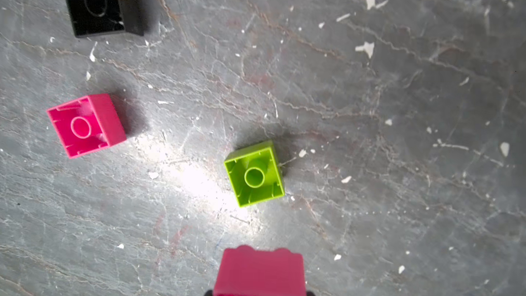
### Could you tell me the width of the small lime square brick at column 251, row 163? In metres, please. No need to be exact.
0.03 metres

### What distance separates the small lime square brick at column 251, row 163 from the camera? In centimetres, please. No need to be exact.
16 centimetres

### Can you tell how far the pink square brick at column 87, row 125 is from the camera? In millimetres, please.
162 millimetres

